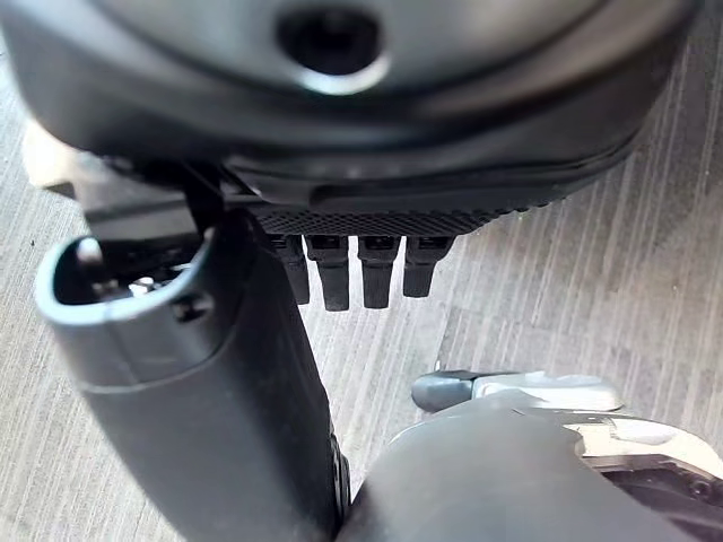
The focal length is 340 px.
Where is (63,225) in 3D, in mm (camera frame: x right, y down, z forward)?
(-573, -111, 661)

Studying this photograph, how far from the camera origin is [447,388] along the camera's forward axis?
0.469 meters

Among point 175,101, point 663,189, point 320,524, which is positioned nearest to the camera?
point 175,101

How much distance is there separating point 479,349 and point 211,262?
581mm

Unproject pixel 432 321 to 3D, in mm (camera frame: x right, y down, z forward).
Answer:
(125, 67, 593)

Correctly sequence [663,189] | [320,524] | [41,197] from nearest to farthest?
1. [320,524]
2. [663,189]
3. [41,197]

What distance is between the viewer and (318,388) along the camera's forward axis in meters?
0.077

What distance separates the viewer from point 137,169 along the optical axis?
50 mm

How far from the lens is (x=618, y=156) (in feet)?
0.213

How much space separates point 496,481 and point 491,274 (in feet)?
1.753

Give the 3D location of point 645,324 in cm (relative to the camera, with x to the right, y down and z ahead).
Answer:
(44.7, 6.6, 53.4)

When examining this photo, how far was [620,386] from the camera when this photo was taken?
52.8cm

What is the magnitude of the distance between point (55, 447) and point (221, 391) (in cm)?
81.3

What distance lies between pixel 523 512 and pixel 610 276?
1.966 feet

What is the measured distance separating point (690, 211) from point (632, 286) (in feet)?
0.500

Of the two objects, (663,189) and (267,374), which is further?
(663,189)

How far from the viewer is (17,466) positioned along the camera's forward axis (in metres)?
0.629

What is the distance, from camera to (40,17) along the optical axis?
0.116 feet

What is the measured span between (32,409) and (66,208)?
38.7 centimetres

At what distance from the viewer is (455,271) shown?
602 mm

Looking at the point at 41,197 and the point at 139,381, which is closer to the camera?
the point at 139,381

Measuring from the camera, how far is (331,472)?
82mm

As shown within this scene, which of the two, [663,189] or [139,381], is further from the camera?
[663,189]
